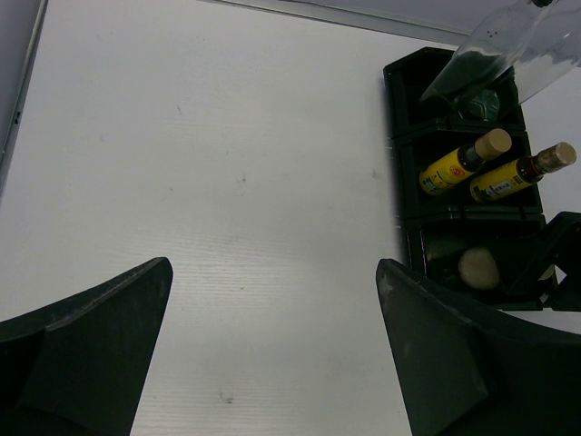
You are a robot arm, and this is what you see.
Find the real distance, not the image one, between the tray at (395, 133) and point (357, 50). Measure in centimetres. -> 17.0cm
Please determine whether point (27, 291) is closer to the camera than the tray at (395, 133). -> yes
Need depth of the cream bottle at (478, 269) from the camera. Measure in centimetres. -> 46.5cm
